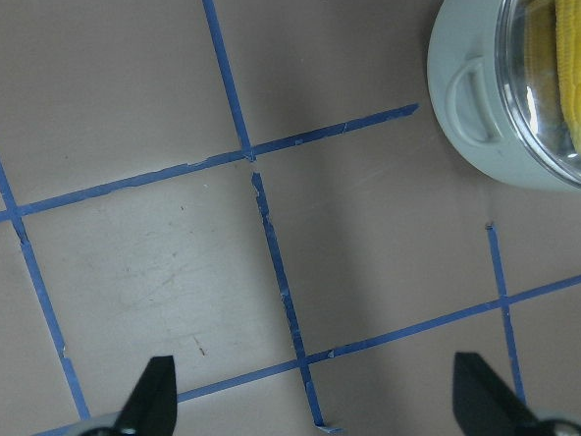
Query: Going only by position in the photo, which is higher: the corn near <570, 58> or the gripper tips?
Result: The corn near <570, 58> is higher in the photo.
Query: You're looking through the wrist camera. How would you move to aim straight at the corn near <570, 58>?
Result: Translate 25.0 cm to the right and 15.7 cm up.
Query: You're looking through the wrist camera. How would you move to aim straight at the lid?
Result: Translate 23.9 cm to the right and 17.0 cm up.
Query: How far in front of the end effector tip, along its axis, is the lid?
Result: 30.5 cm.
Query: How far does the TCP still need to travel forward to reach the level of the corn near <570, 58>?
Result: Looks like 26.8 cm.
